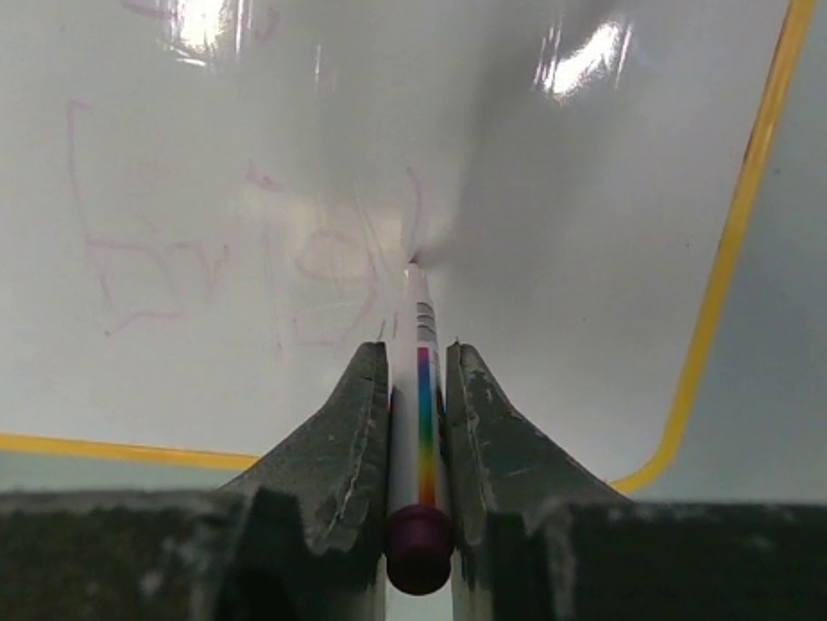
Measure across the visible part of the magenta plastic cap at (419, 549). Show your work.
Actual size ≈ 1.0 cm
Opposite edges: (419, 505), (419, 595)
Apparent size = 595 - 505 = 90 px
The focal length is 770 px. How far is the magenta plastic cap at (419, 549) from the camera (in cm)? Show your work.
Depth = focal length * actual size / apparent size = 770 * 1.0 / 90 = 8.6 cm
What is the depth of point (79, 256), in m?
0.230
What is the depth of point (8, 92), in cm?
20.9
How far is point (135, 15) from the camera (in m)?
0.201
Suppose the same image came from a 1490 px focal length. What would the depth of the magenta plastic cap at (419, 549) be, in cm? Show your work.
Depth = focal length * actual size / apparent size = 1490 * 1.0 / 90 = 16.6 cm
